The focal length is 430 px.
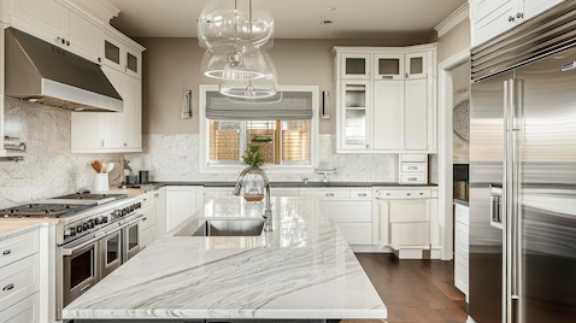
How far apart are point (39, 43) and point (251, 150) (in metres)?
1.80

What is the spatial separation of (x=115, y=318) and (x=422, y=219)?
4.81m

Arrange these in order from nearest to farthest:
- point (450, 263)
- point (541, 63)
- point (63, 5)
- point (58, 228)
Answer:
point (541, 63) < point (58, 228) < point (63, 5) < point (450, 263)

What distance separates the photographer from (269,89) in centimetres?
331

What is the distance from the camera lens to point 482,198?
3.07m

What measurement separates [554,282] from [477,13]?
204 centimetres

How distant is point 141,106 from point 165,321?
5004 mm

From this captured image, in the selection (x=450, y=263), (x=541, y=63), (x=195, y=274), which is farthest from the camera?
(x=450, y=263)

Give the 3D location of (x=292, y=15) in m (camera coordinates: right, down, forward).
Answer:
(0.05, -1.71, 5.09)

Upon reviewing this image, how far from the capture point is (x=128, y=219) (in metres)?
4.33

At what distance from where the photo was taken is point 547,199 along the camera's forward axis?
93.6 inches

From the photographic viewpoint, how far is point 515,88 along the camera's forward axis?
8.77ft

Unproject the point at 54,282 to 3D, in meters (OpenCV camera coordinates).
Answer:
(-1.65, 0.86, 3.03)

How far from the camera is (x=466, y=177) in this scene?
268 inches

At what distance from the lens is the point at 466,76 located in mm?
6685

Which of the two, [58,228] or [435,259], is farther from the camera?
[435,259]

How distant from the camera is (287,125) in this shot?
6.25m

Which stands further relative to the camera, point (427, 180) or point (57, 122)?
point (427, 180)

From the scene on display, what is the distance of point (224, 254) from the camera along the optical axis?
1.88m

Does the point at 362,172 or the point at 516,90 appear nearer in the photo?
the point at 516,90

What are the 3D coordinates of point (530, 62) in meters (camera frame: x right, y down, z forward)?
(1.42, -0.58, 2.55)

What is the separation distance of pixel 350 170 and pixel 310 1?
96.2 inches

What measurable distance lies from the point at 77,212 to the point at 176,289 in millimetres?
2244
